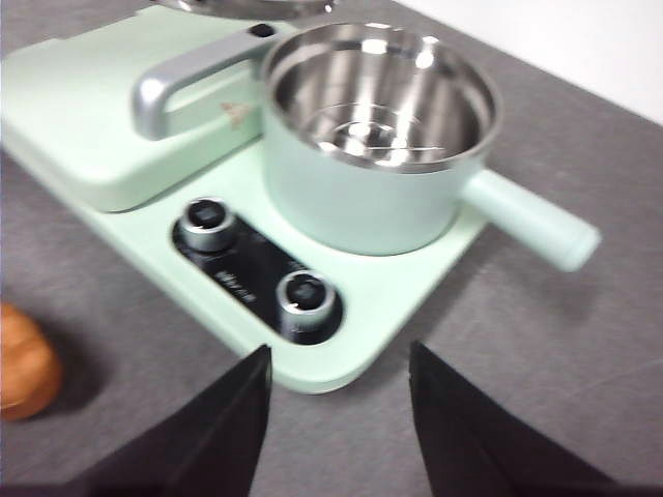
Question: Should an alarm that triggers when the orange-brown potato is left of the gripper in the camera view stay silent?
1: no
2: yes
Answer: 1: no

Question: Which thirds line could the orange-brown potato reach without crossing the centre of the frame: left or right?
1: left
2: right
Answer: 1: left

